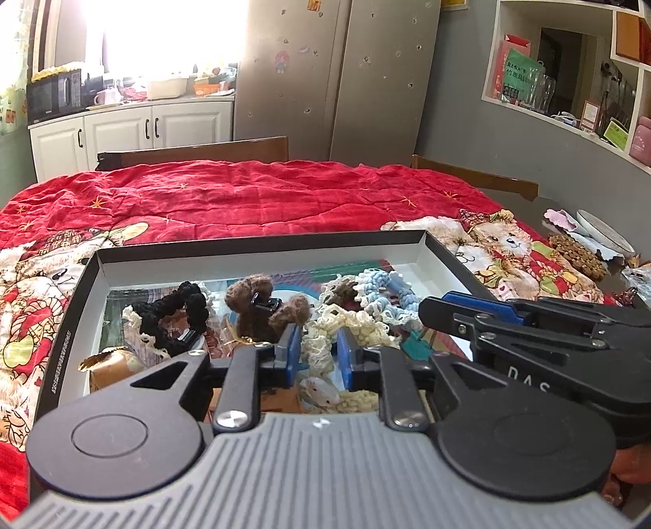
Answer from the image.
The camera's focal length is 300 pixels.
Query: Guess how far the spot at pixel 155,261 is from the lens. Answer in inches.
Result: Around 8.8 inches
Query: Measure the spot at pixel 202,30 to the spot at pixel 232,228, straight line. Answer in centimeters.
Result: Around 195.9 centimeters
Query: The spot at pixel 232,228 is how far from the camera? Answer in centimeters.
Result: Around 32.9 centimeters
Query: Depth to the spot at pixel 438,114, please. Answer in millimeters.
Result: Around 1334 millimeters
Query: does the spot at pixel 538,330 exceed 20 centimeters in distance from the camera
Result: No
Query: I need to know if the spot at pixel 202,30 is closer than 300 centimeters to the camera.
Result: Yes
